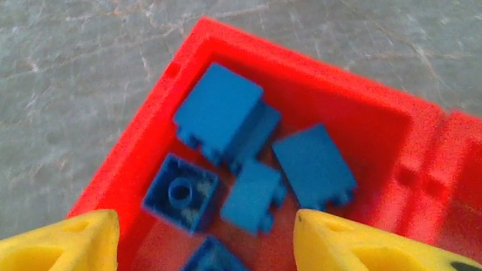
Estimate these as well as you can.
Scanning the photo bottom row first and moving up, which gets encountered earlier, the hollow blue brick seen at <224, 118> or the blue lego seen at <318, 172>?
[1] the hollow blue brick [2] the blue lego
[2] the blue lego

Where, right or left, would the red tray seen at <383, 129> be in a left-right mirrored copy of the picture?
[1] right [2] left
[2] left

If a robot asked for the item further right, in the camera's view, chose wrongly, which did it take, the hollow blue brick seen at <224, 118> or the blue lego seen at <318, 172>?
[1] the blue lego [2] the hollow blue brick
[2] the hollow blue brick

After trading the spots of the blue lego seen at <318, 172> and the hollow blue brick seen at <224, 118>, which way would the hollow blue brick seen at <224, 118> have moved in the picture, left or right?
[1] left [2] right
[2] right

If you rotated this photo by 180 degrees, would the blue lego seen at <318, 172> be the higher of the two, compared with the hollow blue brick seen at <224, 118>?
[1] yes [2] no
[1] yes

